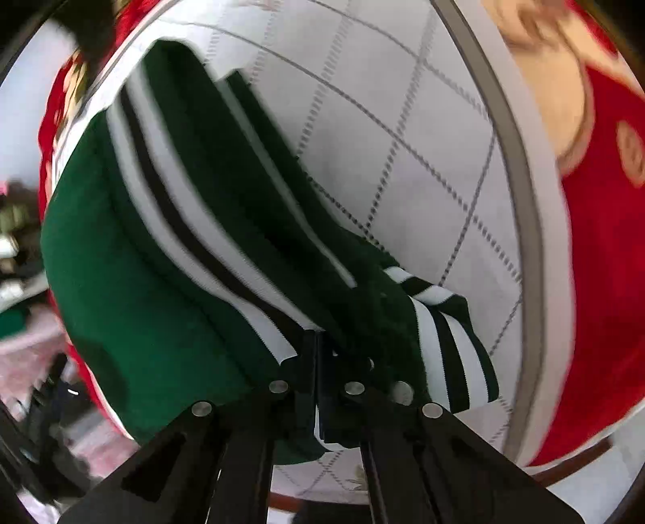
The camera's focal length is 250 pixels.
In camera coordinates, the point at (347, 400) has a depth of 6.8 cm.
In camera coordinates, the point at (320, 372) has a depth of 8.4 cm.
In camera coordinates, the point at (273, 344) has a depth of 11.6 cm.
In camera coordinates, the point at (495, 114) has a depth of 7.0 cm.
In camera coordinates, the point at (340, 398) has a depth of 7.0 cm.
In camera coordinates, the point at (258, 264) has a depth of 9.7 cm.
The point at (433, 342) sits 9.3 cm from the camera.
